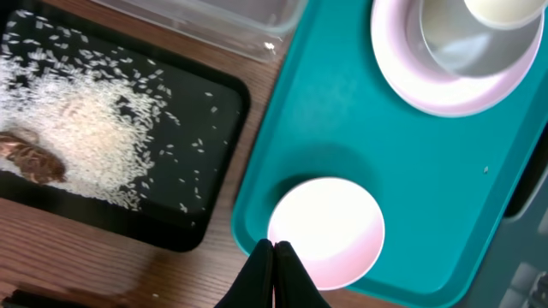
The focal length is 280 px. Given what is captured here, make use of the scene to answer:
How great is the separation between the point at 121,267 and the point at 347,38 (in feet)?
1.201

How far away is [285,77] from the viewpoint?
0.966ft

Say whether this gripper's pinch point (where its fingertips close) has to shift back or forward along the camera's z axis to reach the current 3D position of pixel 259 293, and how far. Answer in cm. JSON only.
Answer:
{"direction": "back", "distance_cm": 3.5}

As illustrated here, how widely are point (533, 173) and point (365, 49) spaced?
238 millimetres

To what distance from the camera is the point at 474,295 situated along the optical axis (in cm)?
33.0

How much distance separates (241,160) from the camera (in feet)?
1.032

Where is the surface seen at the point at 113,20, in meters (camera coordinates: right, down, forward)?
(-0.167, -0.138, 0.285)

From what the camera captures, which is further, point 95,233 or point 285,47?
point 95,233

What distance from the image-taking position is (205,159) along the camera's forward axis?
0.310 metres

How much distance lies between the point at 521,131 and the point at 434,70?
14.2 centimetres

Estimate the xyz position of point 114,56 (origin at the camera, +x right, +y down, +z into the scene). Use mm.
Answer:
(-168, -104, 289)

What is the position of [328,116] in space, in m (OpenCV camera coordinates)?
(0.060, -0.042, 0.311)

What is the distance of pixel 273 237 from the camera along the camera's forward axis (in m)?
0.286

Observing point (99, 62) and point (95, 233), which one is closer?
point (99, 62)

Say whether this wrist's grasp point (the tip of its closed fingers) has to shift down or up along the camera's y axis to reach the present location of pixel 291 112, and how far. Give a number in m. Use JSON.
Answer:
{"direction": "up", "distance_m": 0.080}

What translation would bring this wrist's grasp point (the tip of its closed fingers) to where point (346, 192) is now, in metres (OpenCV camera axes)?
(0.077, 0.006, 0.201)

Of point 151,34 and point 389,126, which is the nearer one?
point 151,34

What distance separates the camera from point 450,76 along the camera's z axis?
0.305 metres

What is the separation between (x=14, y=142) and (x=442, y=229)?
481mm

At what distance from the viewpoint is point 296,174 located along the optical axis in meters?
0.318

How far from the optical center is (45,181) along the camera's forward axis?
0.282 m

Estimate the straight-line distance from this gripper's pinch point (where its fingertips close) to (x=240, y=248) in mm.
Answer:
249

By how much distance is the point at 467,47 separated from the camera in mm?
274

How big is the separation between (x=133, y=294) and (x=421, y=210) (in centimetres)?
36.1

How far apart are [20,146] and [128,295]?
201 millimetres
